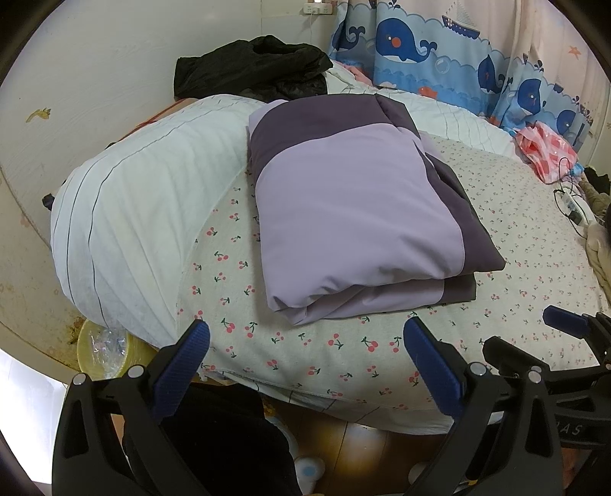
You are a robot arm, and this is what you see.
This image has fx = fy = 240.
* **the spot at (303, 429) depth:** 480 millimeters
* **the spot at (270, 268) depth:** 212 millimeters
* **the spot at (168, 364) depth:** 68 millimeters
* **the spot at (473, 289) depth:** 238 millimeters
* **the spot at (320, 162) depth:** 246 millimeters
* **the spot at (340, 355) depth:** 228 millimeters
